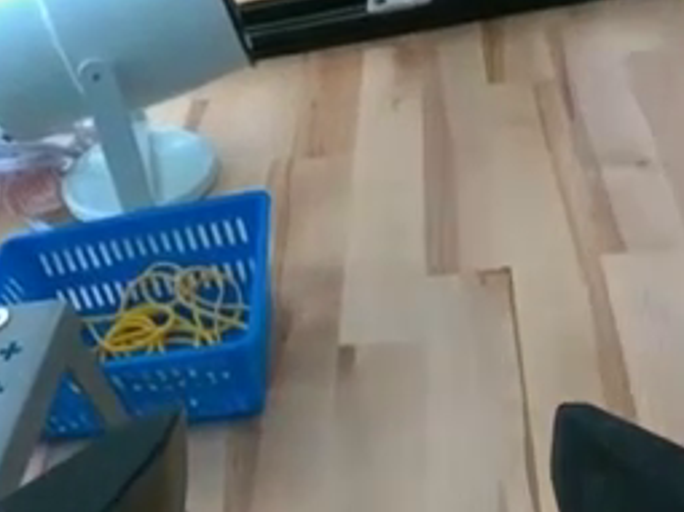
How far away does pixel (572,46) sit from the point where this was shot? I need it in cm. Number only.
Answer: 60.7
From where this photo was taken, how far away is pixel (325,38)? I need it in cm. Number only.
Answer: 68.1
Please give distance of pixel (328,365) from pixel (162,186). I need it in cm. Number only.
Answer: 20.0
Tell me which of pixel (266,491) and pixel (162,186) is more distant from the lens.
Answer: pixel (162,186)
